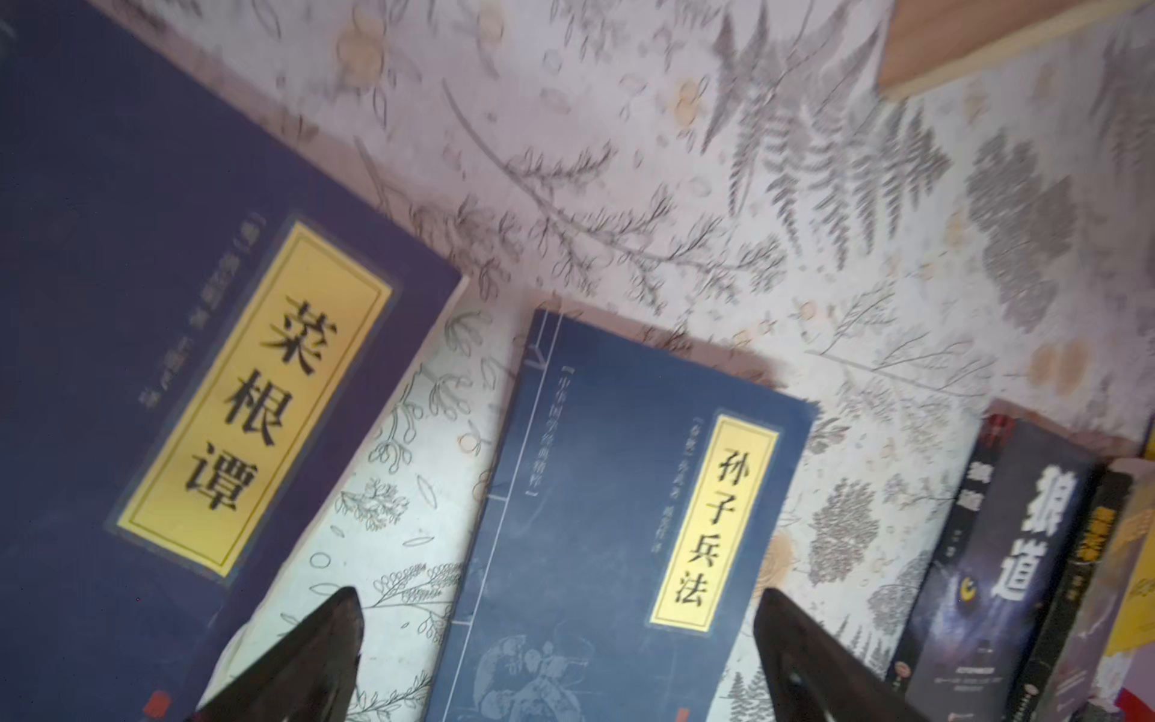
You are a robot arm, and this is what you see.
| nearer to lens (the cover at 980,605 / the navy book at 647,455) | navy book |
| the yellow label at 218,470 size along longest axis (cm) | 9.1 |
